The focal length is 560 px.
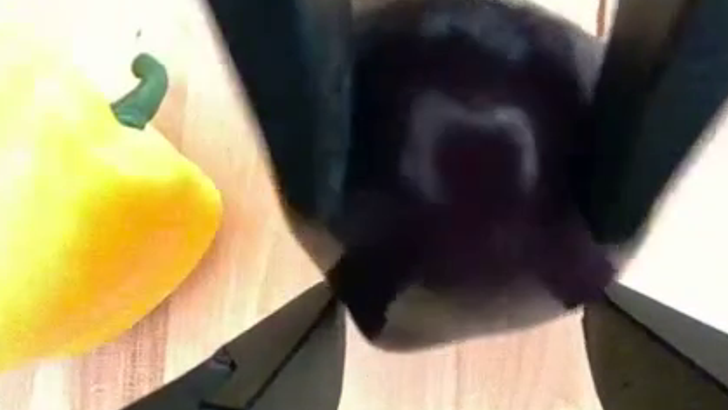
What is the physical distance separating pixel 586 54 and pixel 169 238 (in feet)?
0.386

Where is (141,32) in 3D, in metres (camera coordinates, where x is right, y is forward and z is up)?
(-0.079, 0.211, 0.062)

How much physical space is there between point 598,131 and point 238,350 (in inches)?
2.13

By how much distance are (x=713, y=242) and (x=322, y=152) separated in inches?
5.23

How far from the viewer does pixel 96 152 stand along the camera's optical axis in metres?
0.137

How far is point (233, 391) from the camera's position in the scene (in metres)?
0.063

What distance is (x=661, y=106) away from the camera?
58 millimetres

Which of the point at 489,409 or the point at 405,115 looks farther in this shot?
the point at 489,409

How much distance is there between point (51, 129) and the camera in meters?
0.134

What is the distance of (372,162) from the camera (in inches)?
3.12

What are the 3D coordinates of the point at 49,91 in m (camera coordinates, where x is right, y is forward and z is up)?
(-0.071, 0.135, 0.026)

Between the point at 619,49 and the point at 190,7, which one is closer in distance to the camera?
the point at 619,49

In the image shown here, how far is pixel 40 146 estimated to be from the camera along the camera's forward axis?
0.133m

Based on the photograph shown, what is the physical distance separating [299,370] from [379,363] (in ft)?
0.345

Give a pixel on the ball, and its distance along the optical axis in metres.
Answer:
(459,158), 0.078 metres

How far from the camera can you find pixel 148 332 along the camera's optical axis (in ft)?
0.629

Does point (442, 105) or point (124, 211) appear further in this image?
point (124, 211)

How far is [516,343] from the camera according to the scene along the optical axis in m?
0.161
